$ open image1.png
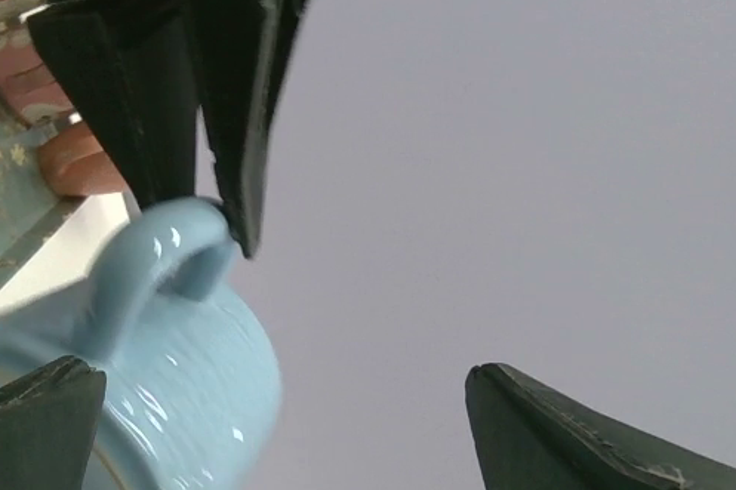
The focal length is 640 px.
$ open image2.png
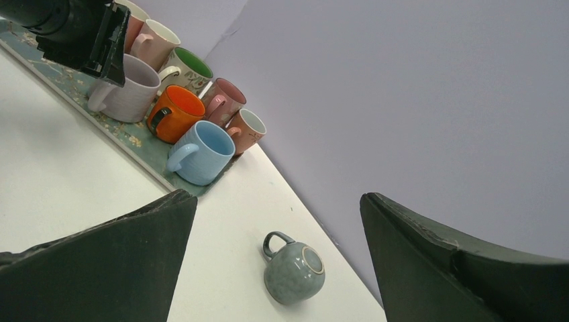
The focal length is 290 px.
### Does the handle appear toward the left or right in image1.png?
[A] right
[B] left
B

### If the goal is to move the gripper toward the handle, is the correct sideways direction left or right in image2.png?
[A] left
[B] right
A

